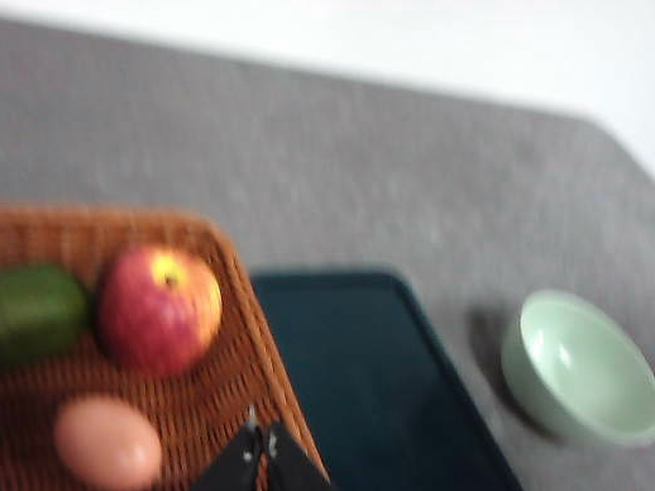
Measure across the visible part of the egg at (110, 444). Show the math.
Actual size ≈ 5.2 cm
Endpoints: (55, 444), (159, 444)
Size in pixels = 159 − 55 = 104 px
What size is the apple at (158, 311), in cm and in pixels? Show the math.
Actual size ≈ 7.4 cm
Endpoints: (144, 370), (174, 250)
Size in pixels = √((174 − 144)² + (370 − 250)²) = 124 px
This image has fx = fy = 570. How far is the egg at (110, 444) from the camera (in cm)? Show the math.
Distance from the camera = focal length × actual size ÷ size in pixels = 570 × 5.2 ÷ 104 = 28.5 cm
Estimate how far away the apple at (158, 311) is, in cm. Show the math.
Distance from the camera = focal length × actual size ÷ size in pixels = 570 × 7.4 ÷ 124 = 34.0 cm
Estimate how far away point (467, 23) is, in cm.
75.3
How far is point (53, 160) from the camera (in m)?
0.457
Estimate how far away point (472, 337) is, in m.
0.521
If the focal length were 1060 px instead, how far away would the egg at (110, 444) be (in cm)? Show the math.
Distance from the camera = focal length × actual size ÷ size in pixels = 1060 × 5.2 ÷ 104 = 53.0 cm
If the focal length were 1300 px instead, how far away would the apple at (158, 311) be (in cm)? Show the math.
Distance from the camera = focal length × actual size ÷ size in pixels = 1300 × 7.4 ÷ 124 = 77.6 cm
